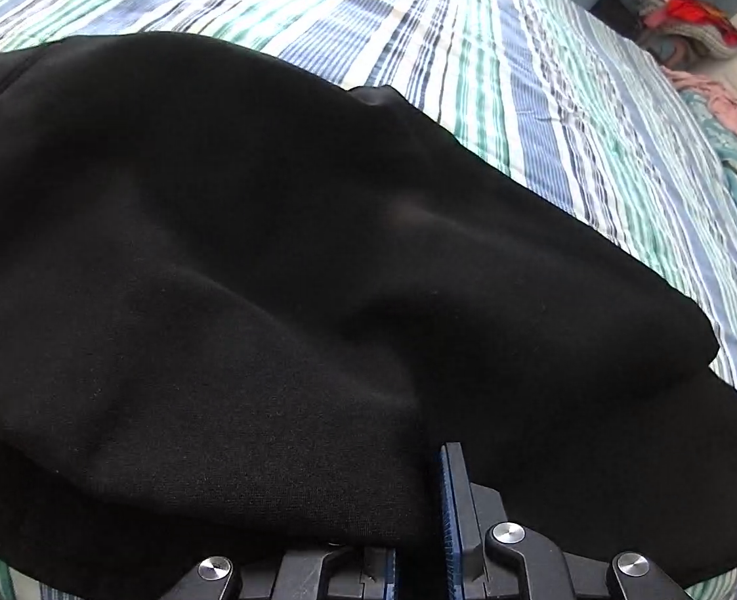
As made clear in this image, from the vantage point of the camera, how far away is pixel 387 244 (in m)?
0.160

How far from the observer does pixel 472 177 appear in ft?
0.635

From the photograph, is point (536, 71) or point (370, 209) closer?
point (370, 209)

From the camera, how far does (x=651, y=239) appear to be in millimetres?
347

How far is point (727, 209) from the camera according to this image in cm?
61.7

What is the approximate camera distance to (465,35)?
40.9 centimetres

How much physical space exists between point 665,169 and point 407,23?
499mm

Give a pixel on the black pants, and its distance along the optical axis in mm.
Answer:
[227, 257], 140 mm

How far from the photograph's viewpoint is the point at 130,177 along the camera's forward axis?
0.137 metres

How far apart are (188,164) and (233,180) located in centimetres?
2.1

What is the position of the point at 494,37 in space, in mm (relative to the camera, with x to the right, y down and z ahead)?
(159, -374, 458)

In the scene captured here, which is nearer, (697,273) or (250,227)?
(250,227)

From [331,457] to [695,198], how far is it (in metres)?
0.781

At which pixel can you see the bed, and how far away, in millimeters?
[555,133], 361 millimeters

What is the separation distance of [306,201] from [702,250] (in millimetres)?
574

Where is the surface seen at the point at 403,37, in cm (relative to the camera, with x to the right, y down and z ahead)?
(2.5, -26.0, 33.7)

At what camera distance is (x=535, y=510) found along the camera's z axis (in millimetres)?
132

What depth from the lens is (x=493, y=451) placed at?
13.7 centimetres

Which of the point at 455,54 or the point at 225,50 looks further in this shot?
the point at 455,54
